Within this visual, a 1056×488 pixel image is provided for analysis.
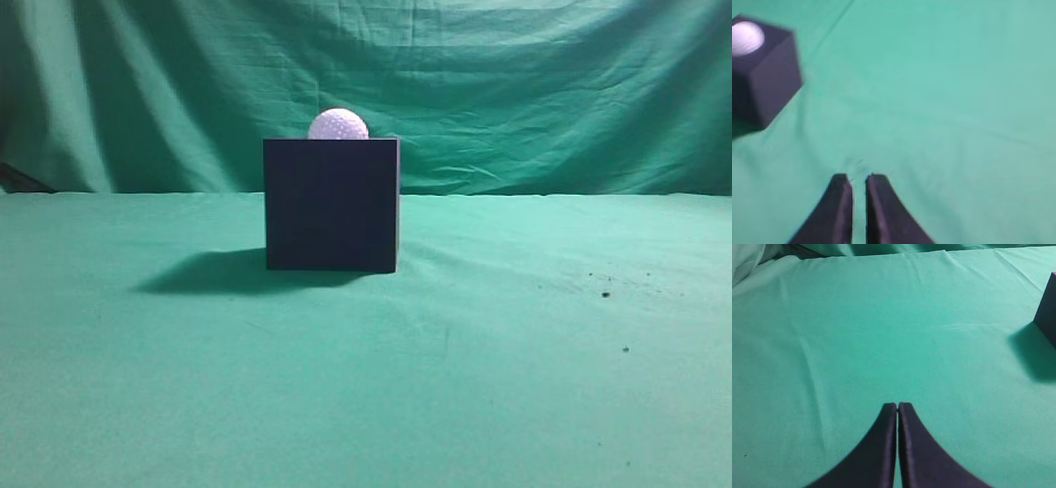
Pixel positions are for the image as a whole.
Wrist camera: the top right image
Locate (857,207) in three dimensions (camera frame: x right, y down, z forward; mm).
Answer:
(-34, 79, 374)

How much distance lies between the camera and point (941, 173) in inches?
15.68

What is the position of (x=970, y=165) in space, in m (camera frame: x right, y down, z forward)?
(0.075, 0.042, 0.405)

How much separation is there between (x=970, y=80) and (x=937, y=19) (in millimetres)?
127

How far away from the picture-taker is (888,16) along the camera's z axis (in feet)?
1.861

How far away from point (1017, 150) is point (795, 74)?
0.828ft

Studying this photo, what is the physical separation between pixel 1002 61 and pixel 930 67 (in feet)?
0.287

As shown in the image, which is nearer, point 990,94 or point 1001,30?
point 990,94

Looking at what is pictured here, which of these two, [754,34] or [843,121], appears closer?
[754,34]

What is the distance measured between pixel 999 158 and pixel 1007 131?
0.038 m

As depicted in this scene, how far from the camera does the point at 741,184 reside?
0.389 m

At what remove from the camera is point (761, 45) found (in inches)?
15.75

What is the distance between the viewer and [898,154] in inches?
16.23

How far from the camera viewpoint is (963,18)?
21.99 inches

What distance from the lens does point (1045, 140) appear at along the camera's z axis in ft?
1.392

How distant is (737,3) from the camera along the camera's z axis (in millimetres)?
603

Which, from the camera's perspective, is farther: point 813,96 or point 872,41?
point 872,41

